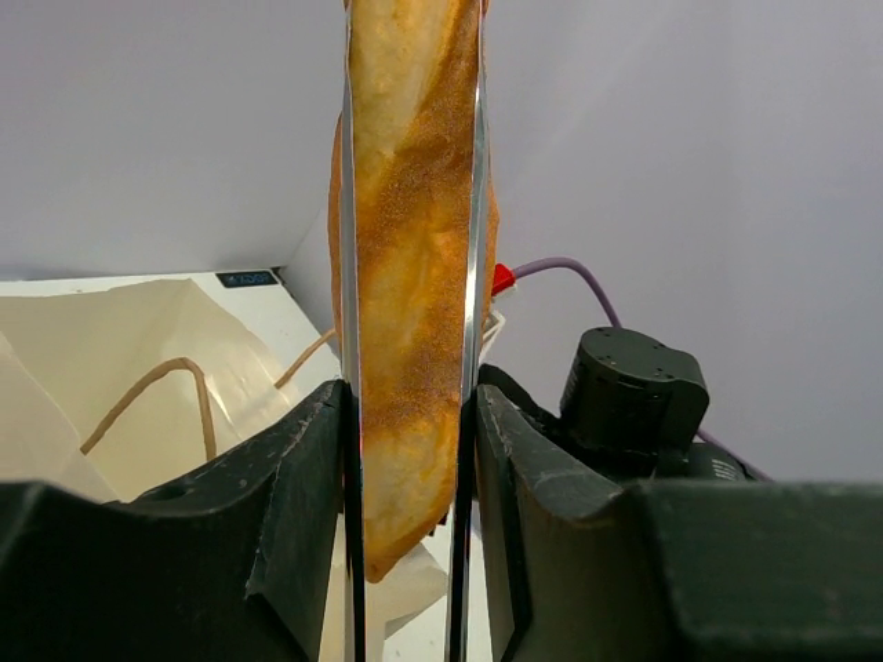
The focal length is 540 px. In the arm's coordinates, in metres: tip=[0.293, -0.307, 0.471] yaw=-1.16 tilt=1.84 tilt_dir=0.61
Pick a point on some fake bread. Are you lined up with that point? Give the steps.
Fake bread: at (411, 47)
Where the gripper would land if lowered vertically: (411, 397)
Offset right in the image ≈ -0.048 m
Offset up in the image ≈ 0.027 m
Image right, in the arm's axes = (cos(yaw), sin(yaw)) = (cos(-1.16), sin(-1.16)) = (0.399, -0.917)
Image up, in the arm's axes = (-sin(yaw), cos(yaw)) = (0.917, 0.399)
Move = offset right * image right + offset up * image up = -0.048 * (0.399, -0.917) + 0.027 * (0.917, 0.399) = (0.006, 0.055) m
Goal = tip + move = (0.293, -0.307) + (0.006, 0.055) = (0.299, -0.252) m
Distance to move = sqrt(0.006^2 + 0.055^2) = 0.055 m
Lined up (within 0.02 m)? 0.055 >= 0.02, so no
